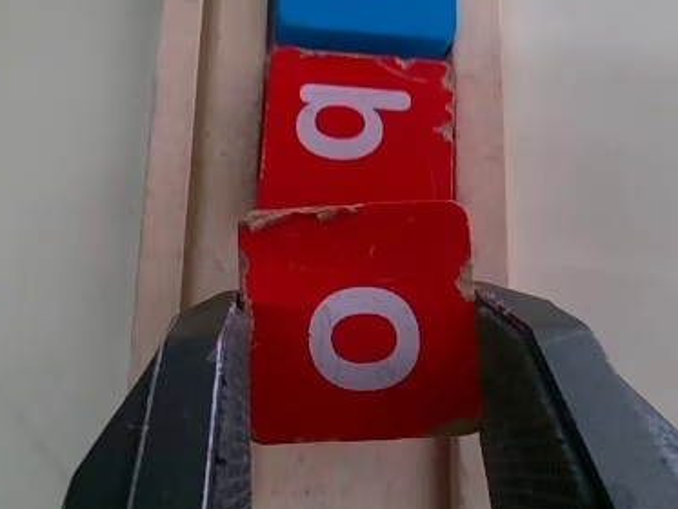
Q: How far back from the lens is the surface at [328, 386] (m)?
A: About 0.094 m
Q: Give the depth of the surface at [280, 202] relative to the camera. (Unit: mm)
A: About 112 mm
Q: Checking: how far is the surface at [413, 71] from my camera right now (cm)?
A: About 12.0 cm
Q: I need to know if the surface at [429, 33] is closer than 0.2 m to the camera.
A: Yes
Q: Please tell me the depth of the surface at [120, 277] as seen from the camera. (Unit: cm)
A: About 11.4 cm
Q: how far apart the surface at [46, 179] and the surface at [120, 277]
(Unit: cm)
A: About 2.2 cm
